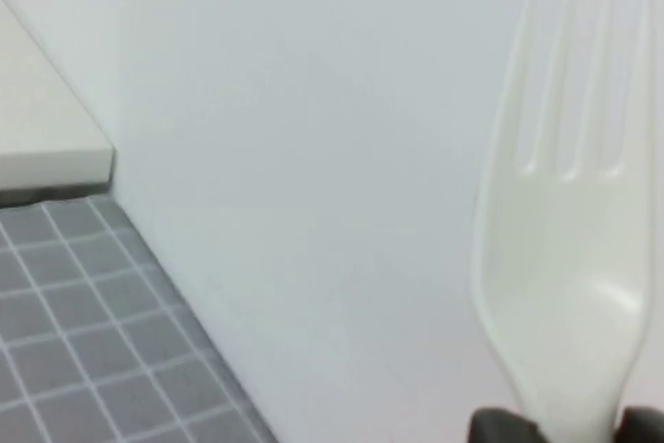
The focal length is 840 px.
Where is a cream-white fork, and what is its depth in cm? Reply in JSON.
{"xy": [565, 269], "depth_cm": 13.7}
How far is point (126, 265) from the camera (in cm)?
65.8
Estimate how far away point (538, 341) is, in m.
0.133
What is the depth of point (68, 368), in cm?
55.1
